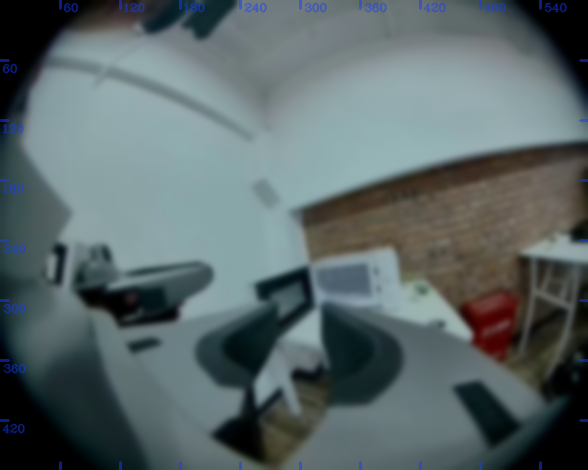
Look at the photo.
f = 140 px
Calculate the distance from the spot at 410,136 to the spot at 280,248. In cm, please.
112.4 cm

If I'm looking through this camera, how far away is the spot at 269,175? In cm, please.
100.1 cm

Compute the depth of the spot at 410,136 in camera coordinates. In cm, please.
57.0 cm

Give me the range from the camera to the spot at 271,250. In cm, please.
103.0 cm

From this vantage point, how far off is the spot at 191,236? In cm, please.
59.1 cm

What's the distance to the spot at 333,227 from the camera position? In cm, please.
102.8 cm

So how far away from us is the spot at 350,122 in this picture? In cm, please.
76.4 cm

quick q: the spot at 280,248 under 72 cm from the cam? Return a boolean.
false

